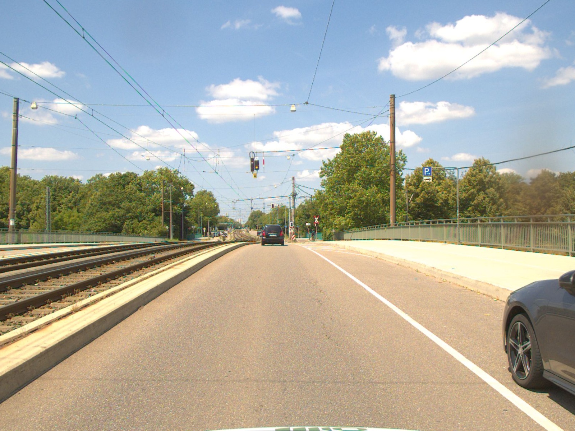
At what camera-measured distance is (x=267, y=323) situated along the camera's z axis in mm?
8352

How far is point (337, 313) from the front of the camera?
30.4 ft

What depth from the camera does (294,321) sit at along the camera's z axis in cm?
844

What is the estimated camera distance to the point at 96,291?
1094cm

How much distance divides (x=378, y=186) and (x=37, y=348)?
69.5m

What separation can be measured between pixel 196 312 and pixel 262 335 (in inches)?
81.7

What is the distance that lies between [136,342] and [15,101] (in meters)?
46.3

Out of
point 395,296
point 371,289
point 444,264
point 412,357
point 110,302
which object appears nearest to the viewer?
point 412,357

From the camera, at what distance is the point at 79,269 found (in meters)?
15.3

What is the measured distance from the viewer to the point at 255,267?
715 inches

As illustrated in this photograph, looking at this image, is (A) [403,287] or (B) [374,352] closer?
(B) [374,352]

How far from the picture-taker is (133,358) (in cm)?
631

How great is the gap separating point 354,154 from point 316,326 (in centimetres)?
7006

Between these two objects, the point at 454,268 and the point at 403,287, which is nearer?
the point at 403,287

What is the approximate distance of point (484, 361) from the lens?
624cm

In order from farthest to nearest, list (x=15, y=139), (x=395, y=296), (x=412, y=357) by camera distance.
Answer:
(x=15, y=139)
(x=395, y=296)
(x=412, y=357)

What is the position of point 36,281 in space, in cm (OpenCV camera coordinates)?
(-531, 133, 1228)

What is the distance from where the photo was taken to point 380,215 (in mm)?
74778

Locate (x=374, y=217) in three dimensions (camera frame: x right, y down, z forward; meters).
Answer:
(11.22, 0.24, 74.92)

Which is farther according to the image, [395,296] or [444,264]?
[444,264]

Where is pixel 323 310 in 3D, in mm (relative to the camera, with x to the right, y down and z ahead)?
(587, 1495, 9536)

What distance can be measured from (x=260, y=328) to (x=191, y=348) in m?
1.47

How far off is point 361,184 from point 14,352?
72.8 m
